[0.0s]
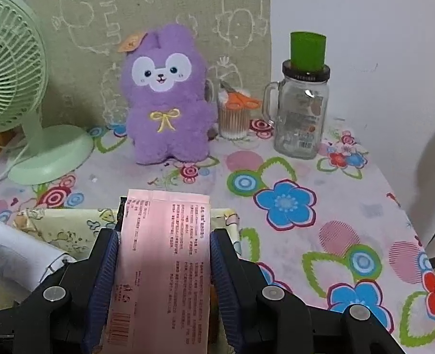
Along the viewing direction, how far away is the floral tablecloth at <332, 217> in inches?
14.2 in.

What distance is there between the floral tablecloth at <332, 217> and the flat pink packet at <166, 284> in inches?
11.9 in.

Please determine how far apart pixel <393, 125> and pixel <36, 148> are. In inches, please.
29.3 in.

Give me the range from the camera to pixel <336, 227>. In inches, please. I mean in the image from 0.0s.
13.6 in.

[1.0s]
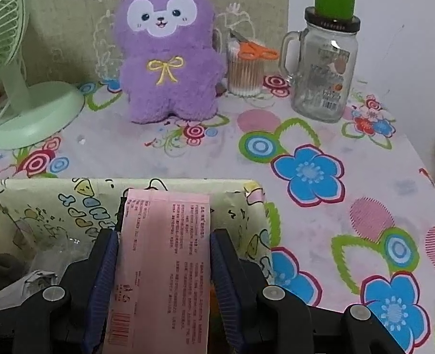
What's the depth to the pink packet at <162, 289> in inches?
4.3 in.

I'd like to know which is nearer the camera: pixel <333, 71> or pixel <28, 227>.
Pixel <28, 227>.

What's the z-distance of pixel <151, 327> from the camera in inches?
4.0 in.

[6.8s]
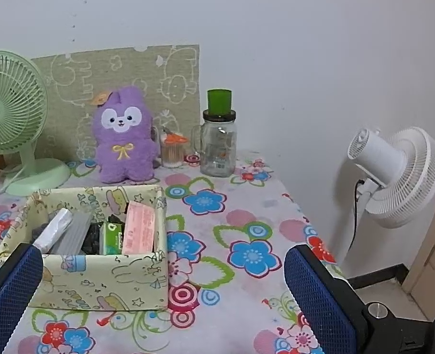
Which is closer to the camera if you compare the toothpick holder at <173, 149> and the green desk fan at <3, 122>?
The green desk fan.

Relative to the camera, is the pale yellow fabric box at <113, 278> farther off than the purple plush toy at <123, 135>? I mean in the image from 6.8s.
No.

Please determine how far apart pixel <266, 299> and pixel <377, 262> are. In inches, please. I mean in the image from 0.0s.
11.5 in.

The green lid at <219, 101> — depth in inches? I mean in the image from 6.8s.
23.6 in.

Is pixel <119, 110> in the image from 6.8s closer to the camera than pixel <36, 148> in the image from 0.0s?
No.

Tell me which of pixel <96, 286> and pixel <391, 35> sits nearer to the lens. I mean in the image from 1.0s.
Pixel <96, 286>.

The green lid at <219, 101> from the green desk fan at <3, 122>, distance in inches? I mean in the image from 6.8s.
17.2 in.

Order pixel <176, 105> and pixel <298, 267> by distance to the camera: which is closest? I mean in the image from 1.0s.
Pixel <298, 267>.

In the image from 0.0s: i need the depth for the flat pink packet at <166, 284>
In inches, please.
4.3 in.

